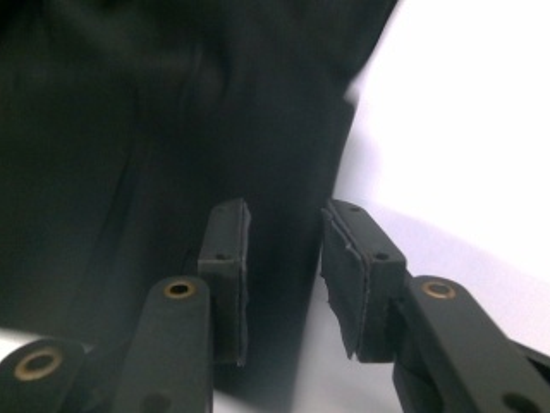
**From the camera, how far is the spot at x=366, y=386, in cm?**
14

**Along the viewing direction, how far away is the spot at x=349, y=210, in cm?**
10

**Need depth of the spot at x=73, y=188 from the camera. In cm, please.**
16

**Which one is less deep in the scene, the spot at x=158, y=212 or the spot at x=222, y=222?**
spot at x=222, y=222

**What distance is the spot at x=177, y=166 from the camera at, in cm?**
16

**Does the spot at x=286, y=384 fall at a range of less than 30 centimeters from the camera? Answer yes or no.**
yes

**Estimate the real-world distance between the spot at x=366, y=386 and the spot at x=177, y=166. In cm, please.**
11

